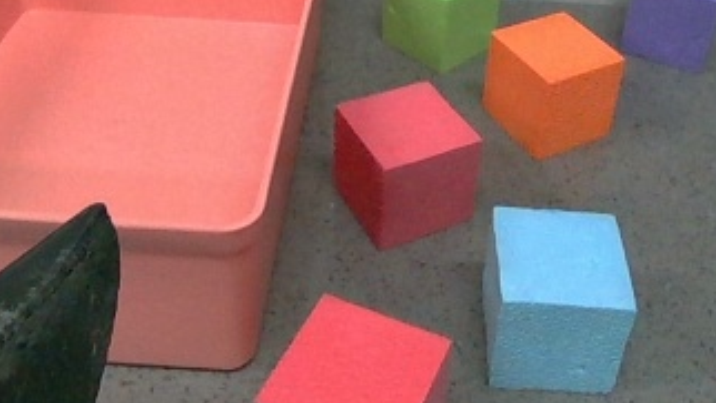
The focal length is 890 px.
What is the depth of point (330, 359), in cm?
35.1
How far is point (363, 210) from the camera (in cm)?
48.8
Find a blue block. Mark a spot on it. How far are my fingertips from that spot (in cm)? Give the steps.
Where the fingertips would meet: at (478, 264), depth ≈ 10.2 cm
Blue block: at (559, 292), depth ≈ 38.6 cm
Forward = object depth - fingertip depth = 38.6 - 10.2 = 28.4 cm
Right of the fingertips ≈ 6.0 cm
Down from the fingertips ≈ 7.2 cm
Distance = √(forward² + right² + down²) = √(28.4² + 6.0² + 7.2²) = 29.9 cm
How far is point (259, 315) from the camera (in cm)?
40.9
